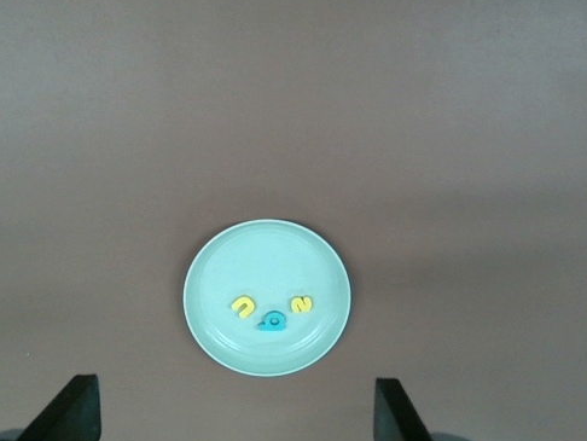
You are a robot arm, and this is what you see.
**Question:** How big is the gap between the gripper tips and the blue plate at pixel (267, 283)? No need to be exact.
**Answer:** 16 in

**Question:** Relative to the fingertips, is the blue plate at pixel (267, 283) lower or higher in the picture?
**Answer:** higher

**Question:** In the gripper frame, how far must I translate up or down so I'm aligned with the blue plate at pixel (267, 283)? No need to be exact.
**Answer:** 3 in down

